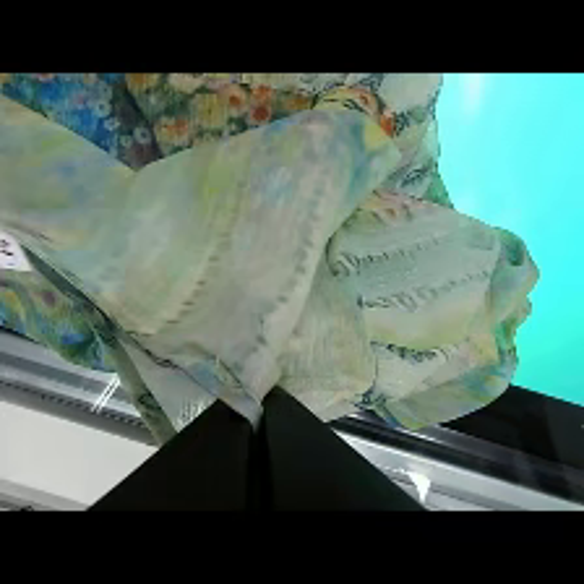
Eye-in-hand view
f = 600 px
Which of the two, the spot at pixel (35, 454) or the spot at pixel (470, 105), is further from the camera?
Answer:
spot at pixel (35, 454)
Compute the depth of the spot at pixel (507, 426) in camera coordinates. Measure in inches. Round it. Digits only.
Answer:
15
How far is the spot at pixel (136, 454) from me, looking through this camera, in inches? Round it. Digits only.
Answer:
16
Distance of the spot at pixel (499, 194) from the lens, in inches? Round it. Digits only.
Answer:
13
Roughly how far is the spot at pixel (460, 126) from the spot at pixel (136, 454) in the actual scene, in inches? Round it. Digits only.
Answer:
11
